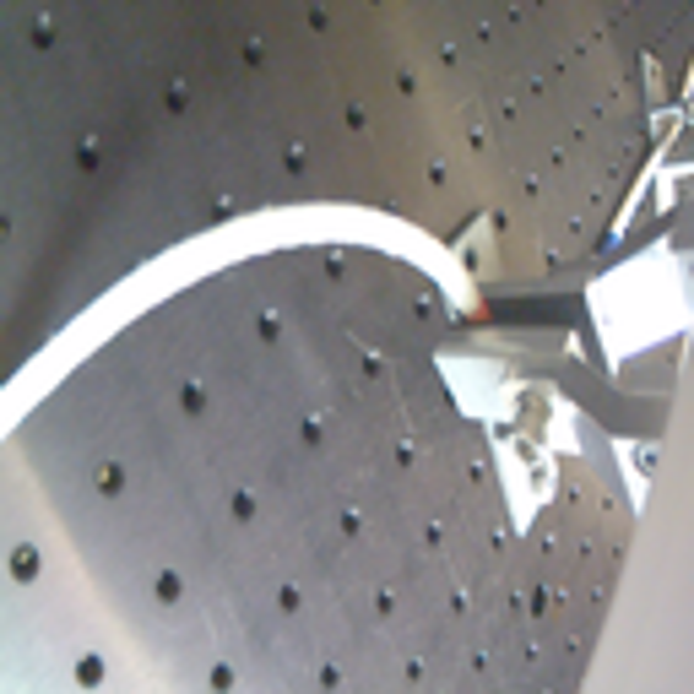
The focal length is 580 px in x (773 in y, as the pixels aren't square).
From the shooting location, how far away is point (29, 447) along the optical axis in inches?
4.31

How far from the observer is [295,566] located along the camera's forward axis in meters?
0.149

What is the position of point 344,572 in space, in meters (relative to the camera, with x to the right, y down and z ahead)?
(0.000, 0.047, 0.159)

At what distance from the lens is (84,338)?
99 millimetres

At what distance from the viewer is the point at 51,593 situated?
111 mm

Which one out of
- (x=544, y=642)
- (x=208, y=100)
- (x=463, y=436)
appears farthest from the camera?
(x=544, y=642)

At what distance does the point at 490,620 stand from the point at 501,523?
1.08 inches

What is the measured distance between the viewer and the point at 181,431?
0.131 m

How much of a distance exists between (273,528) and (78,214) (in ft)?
0.247

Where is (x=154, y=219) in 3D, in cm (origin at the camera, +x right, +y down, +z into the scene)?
(-4.4, -2.3, 12.7)

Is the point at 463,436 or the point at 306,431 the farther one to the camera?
the point at 463,436

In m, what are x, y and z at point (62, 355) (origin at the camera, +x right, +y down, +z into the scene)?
(-0.052, 0.000, 0.098)

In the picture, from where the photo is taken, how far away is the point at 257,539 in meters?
0.142

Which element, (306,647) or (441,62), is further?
(441,62)

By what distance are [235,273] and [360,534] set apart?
66 millimetres

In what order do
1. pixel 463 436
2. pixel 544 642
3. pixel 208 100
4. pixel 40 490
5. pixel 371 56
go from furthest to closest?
pixel 544 642
pixel 463 436
pixel 371 56
pixel 208 100
pixel 40 490

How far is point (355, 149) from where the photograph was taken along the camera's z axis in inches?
6.41

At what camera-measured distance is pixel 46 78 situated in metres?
0.111

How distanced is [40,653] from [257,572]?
56 millimetres

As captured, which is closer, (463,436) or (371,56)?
(371,56)

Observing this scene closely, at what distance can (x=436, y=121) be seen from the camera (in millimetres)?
183

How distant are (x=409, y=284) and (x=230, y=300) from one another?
0.196 feet

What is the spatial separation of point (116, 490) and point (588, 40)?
0.255 metres
